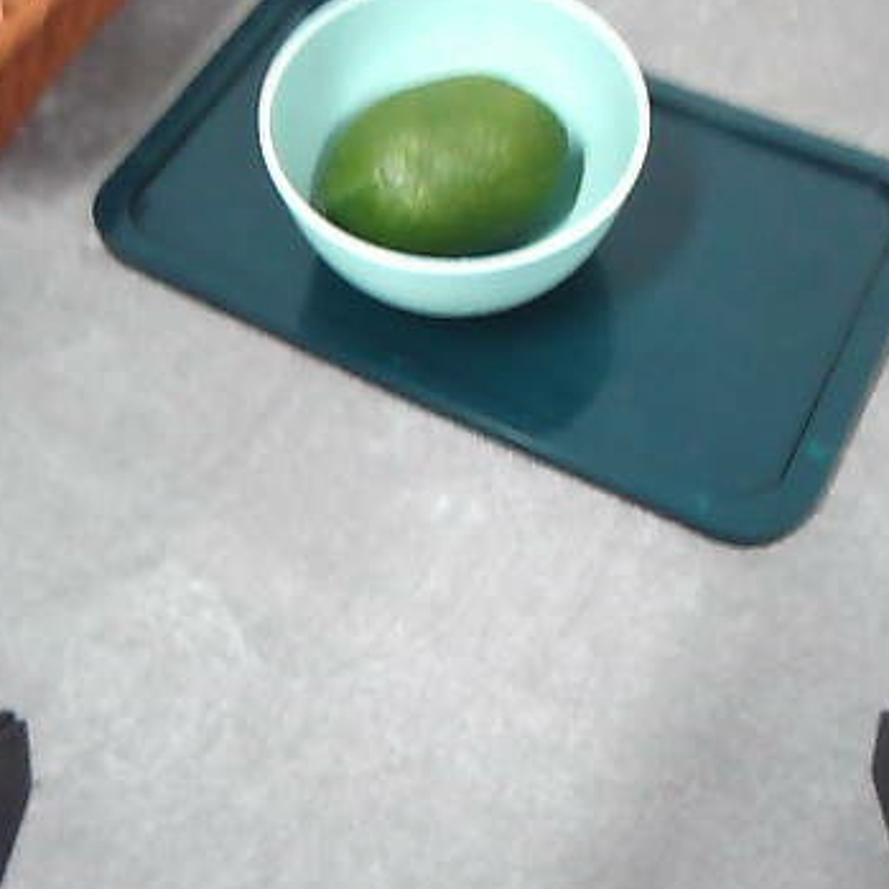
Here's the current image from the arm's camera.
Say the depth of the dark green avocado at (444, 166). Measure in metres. 0.351 metres, roughly.
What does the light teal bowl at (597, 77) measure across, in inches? I'd put it at 4.7 inches.
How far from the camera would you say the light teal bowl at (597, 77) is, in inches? I'd estimate 14.7 inches.
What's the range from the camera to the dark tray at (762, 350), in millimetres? About 382 millimetres from the camera.
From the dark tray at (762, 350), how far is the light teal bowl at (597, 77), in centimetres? ~10.4 centimetres
